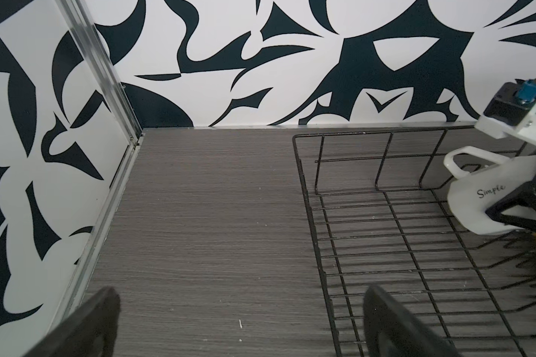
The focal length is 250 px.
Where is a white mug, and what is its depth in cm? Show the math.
Pixel: (481, 188)
Opposite edges: (486, 234), (495, 153)
Span in pixels = √((495 − 486)² + (234 − 153)²) = 81 px
Physical span ≈ 10.6 cm
Distance from the camera = focal length × physical span ÷ span in pixels = 250 × 10.6 ÷ 81 = 32.7 cm
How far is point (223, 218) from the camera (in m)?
0.457
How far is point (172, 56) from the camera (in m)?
0.519
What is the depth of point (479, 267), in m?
0.371
